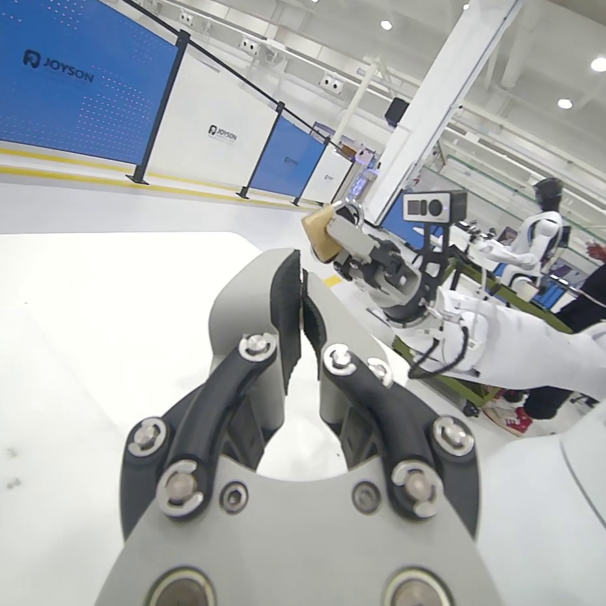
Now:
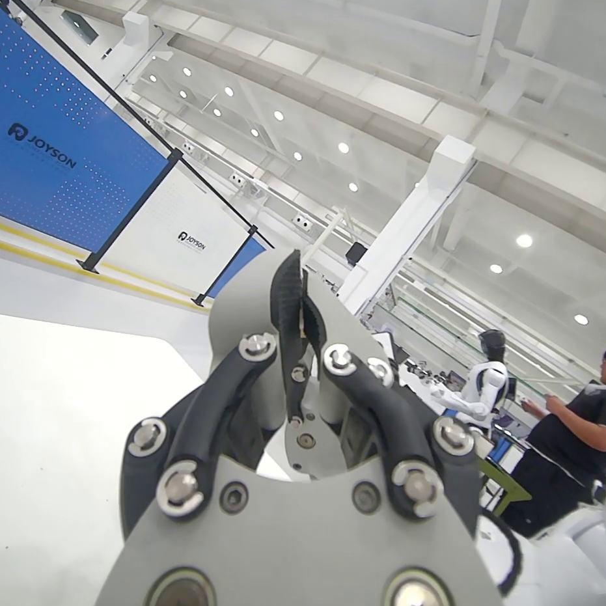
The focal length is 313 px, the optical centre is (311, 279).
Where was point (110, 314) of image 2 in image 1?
[172, 219]
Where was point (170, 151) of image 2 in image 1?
[176, 35]
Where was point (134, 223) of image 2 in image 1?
[164, 125]
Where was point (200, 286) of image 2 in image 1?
[241, 178]
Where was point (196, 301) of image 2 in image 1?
[241, 194]
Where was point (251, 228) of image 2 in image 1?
[278, 106]
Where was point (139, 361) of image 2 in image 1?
[220, 254]
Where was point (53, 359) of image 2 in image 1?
[163, 262]
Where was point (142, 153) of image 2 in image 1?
[149, 45]
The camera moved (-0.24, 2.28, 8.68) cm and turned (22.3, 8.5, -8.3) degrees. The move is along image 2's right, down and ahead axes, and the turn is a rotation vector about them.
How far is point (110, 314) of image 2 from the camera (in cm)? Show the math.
Match in image 1: (172, 219)
Lens distortion: small
With the camera's turn undone = (172, 219) rotated by (-22.3, -8.5, 8.3) degrees = (116, 318)
Disparity in x = 116 − 110 = 6 px, too small to triangulate
Estimated depth ≈ 201.1 cm
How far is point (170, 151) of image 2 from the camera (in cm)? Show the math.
Match in image 1: (176, 35)
Lens distortion: too large to triangulate
Estimated depth ≈ 236.9 cm
